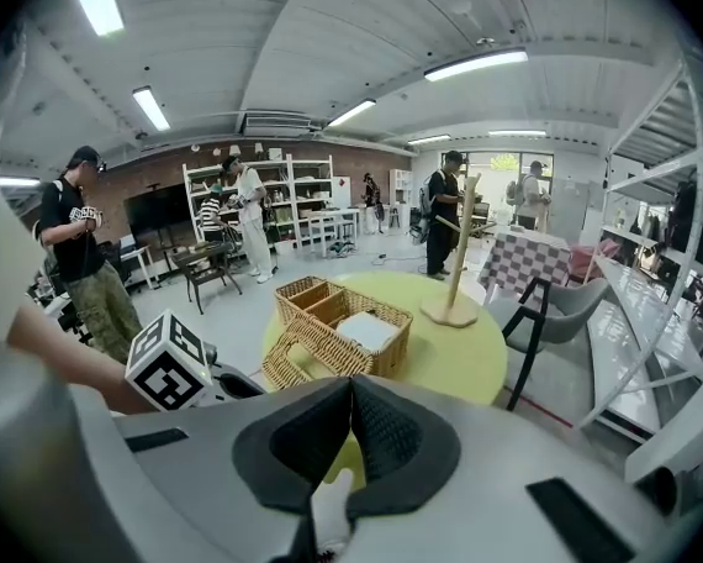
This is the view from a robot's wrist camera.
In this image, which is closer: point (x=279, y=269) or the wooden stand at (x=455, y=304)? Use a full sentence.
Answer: Comparing how far point (x=279, y=269) and the wooden stand at (x=455, y=304) are from the camera, the nearer is the wooden stand at (x=455, y=304).
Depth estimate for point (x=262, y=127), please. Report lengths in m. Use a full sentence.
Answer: The distance between the lens and point (x=262, y=127) is 2.807 meters.
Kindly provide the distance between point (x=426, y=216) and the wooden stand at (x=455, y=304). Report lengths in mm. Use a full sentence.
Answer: The segment joining point (x=426, y=216) and the wooden stand at (x=455, y=304) has a length of 1932 millimeters.
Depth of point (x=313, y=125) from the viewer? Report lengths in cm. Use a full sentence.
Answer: Along the camera's viewing axis, point (x=313, y=125) is 341.8 centimeters out.
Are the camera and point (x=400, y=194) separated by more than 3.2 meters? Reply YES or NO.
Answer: YES
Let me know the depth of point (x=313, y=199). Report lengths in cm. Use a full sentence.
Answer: The distance between the lens and point (x=313, y=199) is 390.7 centimeters.
